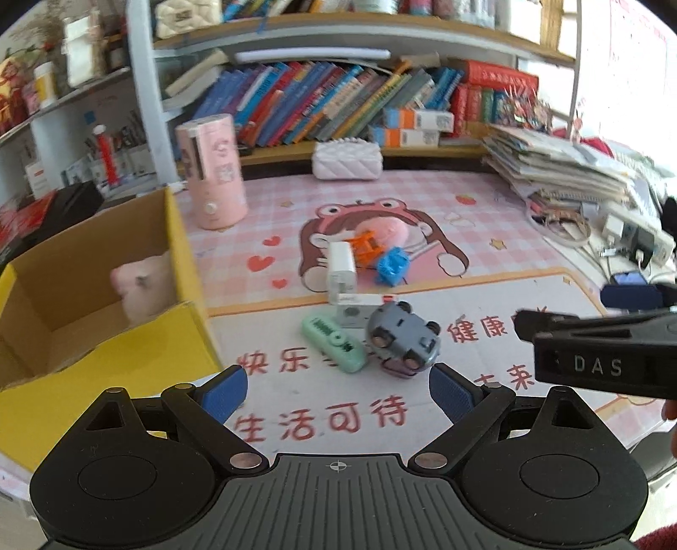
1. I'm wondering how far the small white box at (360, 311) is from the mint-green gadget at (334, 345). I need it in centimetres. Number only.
4.0
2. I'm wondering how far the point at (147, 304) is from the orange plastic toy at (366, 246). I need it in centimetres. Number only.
22.3
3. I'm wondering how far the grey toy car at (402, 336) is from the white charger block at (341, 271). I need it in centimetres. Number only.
9.4
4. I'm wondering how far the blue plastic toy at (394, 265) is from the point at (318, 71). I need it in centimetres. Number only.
49.1
